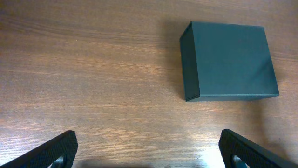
fingertips → the container seen at column 230, row 61: 32.8 cm.
